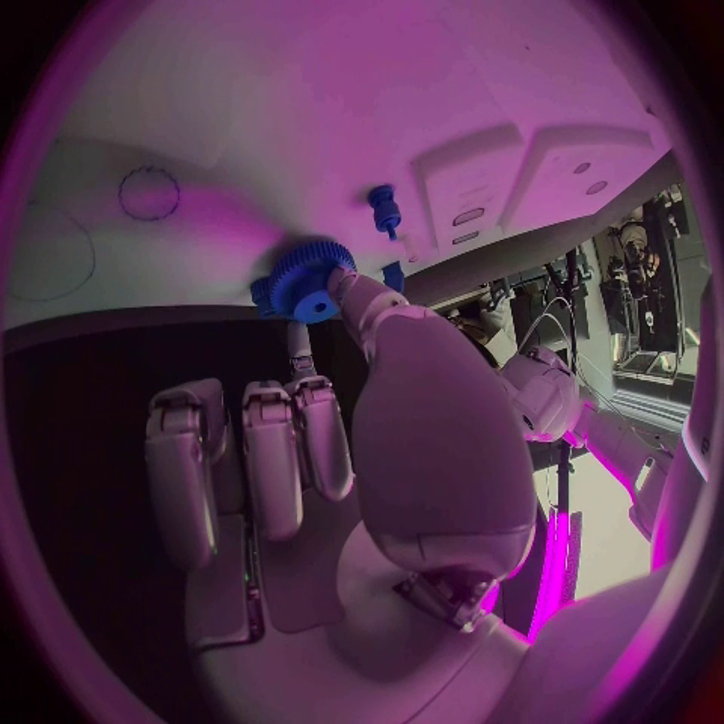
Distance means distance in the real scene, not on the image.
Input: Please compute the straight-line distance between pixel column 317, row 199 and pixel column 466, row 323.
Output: 204.9 cm.
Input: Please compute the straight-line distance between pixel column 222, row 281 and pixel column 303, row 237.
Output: 6.2 cm.
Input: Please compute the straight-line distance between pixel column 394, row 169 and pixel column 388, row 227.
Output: 2.3 cm.
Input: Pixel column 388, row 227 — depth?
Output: 9.3 cm.
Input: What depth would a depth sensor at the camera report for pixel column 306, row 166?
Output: 6.4 cm.
